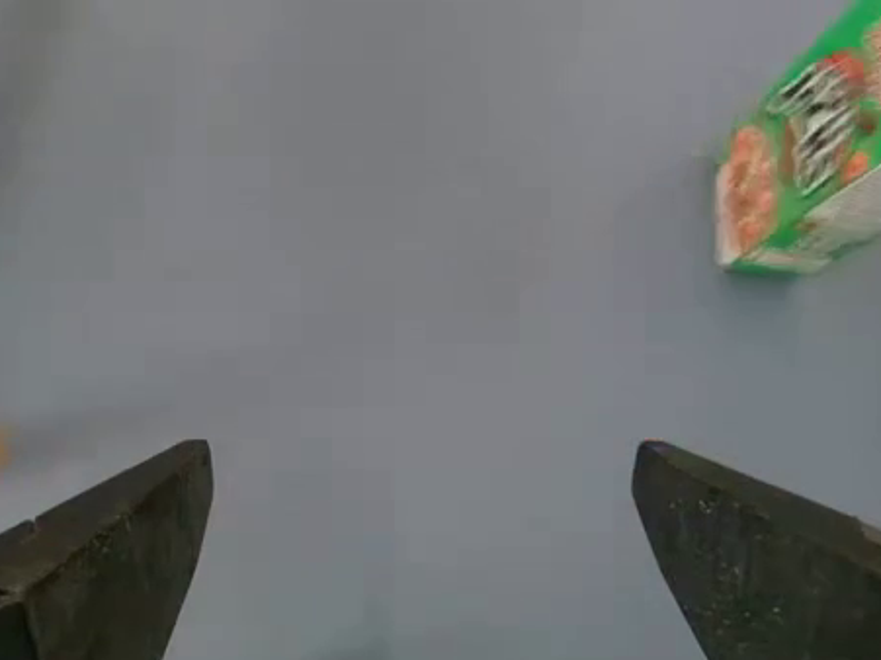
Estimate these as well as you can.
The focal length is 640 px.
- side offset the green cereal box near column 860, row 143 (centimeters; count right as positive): 16.8
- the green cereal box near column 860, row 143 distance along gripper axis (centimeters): 14.4
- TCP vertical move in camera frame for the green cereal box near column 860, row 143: up
